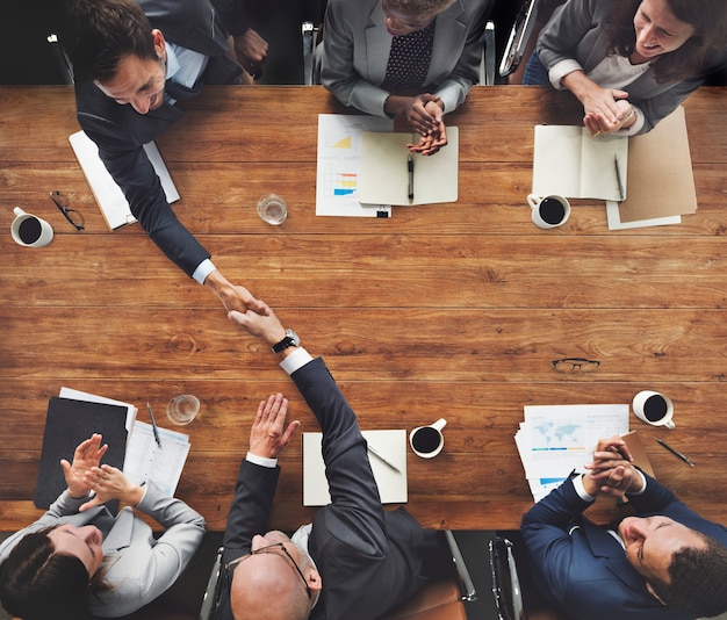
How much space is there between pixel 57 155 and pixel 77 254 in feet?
1.12

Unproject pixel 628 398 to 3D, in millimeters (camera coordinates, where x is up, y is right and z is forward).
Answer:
(-292, 871, 1684)

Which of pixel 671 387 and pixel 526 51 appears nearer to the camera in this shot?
pixel 671 387

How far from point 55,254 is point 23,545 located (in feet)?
2.92

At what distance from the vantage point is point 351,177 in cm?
172

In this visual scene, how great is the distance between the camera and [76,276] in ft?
5.55

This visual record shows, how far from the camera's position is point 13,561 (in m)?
1.48

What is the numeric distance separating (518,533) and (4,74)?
2.92 meters

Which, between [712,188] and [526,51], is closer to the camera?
[712,188]

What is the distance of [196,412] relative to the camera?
167cm

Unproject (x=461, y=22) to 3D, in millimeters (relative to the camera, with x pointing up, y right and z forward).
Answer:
(910, 311, 1623)

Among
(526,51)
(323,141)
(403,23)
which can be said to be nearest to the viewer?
(403,23)

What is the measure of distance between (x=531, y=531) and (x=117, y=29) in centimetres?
185

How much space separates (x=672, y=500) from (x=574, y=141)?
1.21 meters

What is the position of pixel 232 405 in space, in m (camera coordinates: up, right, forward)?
(-0.31, -0.43, 1.67)

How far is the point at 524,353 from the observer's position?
169cm

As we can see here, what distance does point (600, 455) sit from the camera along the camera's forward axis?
5.12 feet

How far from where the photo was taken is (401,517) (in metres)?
1.63

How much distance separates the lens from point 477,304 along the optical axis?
1.70 meters

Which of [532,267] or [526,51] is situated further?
[526,51]

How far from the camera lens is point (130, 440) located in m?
1.65

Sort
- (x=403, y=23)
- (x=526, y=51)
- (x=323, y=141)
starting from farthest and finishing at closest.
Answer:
(x=526, y=51) > (x=323, y=141) > (x=403, y=23)

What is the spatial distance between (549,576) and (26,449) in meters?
1.72
